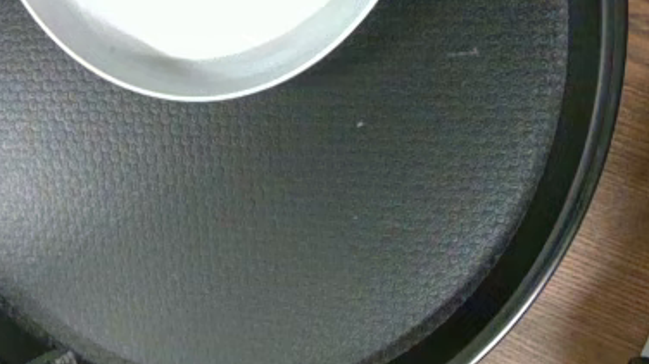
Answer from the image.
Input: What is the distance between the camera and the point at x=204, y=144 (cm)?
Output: ~25.4 centimetres
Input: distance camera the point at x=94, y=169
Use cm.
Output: ~27.2 centimetres
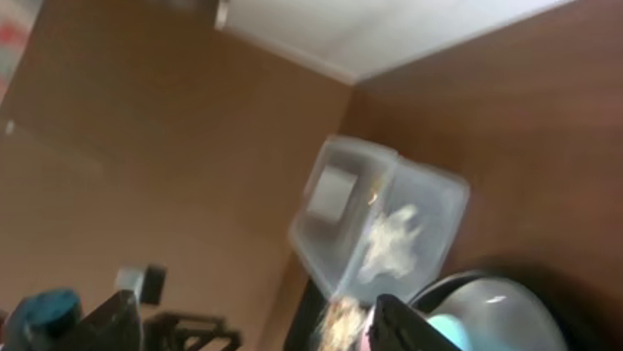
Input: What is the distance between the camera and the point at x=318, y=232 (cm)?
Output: ~85.3 centimetres
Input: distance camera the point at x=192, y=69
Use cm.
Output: ~106.0 centimetres
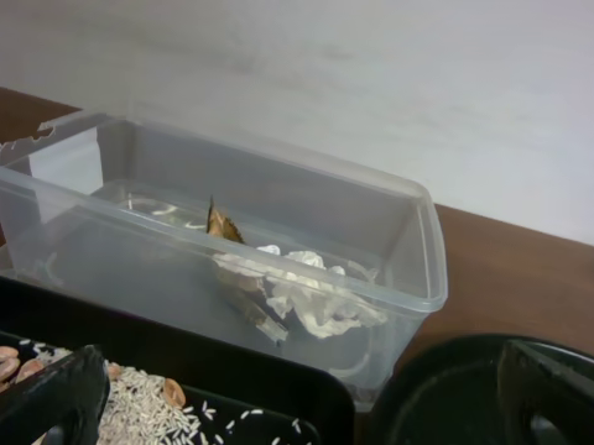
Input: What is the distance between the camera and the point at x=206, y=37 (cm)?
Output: ~55.8 centimetres
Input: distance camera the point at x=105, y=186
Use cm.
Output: ~40.9 centimetres
